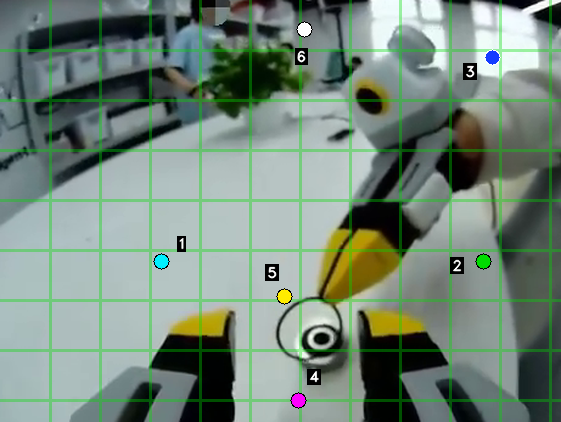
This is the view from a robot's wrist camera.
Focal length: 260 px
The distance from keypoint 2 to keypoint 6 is 206 in.
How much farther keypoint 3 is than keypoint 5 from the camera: 102 in.
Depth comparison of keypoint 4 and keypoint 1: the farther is keypoint 1.
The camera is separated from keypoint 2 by 9 in.
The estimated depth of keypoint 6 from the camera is 161 in.
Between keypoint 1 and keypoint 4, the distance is 9 in.
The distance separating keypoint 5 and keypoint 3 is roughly 210 in.
